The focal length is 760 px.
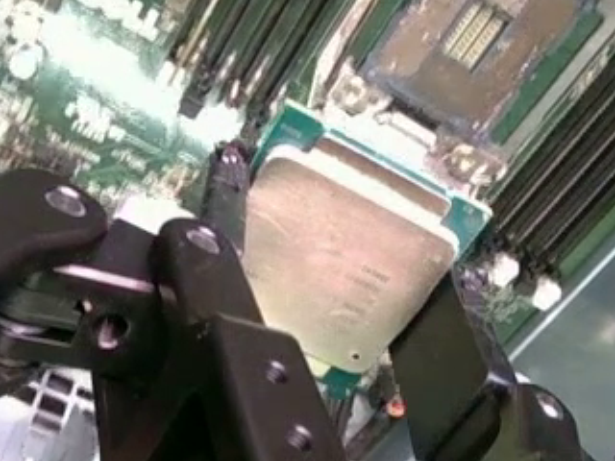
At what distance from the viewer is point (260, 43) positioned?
0.245m

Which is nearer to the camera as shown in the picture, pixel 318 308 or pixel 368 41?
pixel 318 308

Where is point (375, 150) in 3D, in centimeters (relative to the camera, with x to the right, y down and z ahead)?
(1.3, -1.5, 14.8)

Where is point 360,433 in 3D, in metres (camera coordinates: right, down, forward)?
(0.025, 0.096, 0.354)

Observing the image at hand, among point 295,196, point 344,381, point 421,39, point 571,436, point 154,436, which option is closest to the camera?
point 154,436

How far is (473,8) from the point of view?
0.242 m

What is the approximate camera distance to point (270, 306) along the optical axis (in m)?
0.151

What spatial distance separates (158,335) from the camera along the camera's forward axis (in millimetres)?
106

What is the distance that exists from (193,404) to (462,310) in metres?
0.069

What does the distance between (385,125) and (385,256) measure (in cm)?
11.7

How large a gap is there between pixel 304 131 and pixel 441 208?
30 millimetres

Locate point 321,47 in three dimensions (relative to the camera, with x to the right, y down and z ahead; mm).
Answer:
(4, -58, 249)

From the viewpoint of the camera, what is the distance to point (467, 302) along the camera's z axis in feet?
0.477

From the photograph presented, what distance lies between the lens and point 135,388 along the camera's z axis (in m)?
0.107

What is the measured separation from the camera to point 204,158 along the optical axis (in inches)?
10.53

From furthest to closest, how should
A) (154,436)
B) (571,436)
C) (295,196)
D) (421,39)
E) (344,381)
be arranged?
(421,39)
(344,381)
(295,196)
(571,436)
(154,436)

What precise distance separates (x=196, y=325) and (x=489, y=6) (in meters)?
0.185

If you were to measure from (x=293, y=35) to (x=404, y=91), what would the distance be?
0.041m

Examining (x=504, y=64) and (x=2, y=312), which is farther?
(x=504, y=64)

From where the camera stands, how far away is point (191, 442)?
0.292 ft

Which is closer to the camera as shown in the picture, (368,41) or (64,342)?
(64,342)

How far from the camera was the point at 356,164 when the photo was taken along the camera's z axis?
146mm

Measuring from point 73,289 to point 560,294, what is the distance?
0.235 m
